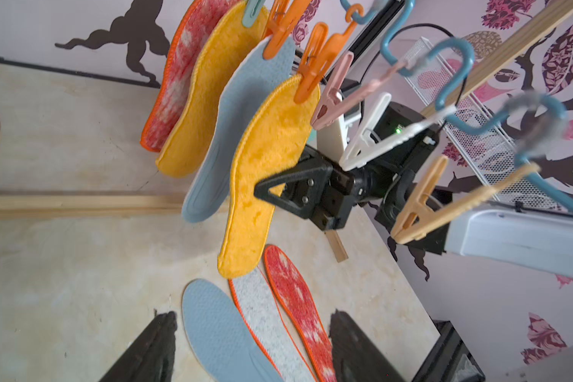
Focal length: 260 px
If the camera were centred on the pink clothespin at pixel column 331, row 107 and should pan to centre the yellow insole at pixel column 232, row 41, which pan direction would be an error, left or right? right
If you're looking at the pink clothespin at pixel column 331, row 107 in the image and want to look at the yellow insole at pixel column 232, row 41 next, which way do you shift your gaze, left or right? left
